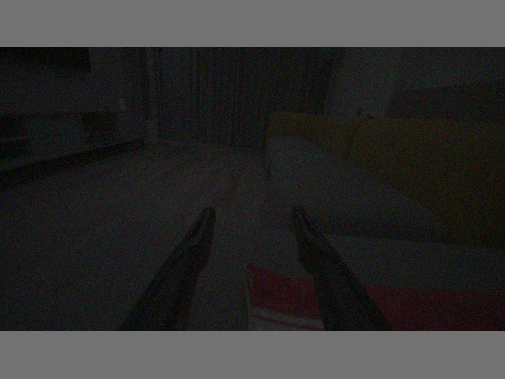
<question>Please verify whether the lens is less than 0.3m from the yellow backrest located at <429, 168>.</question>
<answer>No</answer>
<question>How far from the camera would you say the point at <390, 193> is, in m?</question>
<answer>~0.78m</answer>
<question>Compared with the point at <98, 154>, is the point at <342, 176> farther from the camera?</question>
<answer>No</answer>
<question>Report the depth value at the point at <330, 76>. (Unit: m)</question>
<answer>~3.16m</answer>
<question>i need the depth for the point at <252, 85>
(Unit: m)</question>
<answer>~3.26m</answer>
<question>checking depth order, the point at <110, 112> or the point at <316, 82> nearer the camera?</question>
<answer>The point at <110, 112></answer>
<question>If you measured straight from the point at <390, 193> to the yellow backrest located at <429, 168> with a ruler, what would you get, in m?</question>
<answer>~0.20m</answer>
